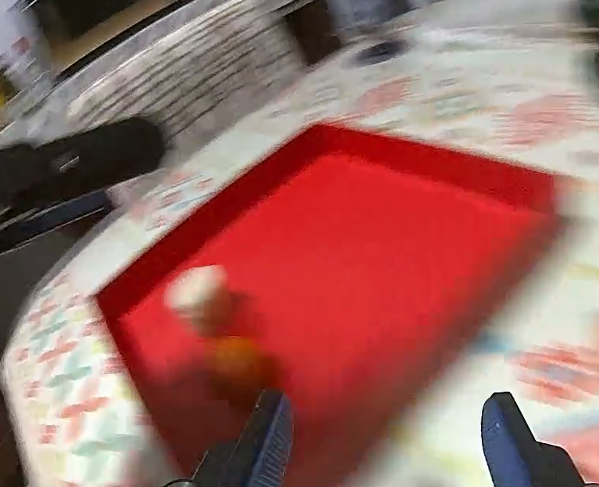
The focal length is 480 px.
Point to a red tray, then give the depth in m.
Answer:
[392, 223], 0.299 m

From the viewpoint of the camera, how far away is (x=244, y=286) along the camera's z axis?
31.4 cm

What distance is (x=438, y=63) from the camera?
19.21 inches

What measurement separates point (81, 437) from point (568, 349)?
11.44 inches

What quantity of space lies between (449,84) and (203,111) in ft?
1.49

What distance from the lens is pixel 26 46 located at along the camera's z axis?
138.8cm

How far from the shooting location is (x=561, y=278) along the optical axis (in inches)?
8.44

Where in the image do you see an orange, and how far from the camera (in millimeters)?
[240,363], 224 millimeters

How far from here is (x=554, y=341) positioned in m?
0.19

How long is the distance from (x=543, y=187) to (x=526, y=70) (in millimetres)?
232

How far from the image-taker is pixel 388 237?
0.29 m

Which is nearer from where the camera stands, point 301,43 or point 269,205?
point 269,205

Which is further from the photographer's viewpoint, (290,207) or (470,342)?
(290,207)

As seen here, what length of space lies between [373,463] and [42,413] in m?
0.26

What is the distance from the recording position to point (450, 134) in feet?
1.19

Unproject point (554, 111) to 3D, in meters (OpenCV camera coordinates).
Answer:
(0.197, -0.109, 0.331)

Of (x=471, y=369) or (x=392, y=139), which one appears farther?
(x=392, y=139)

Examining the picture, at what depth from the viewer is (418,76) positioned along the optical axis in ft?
1.56

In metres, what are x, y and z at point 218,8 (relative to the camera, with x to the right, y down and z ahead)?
(-0.155, -0.408, 0.763)
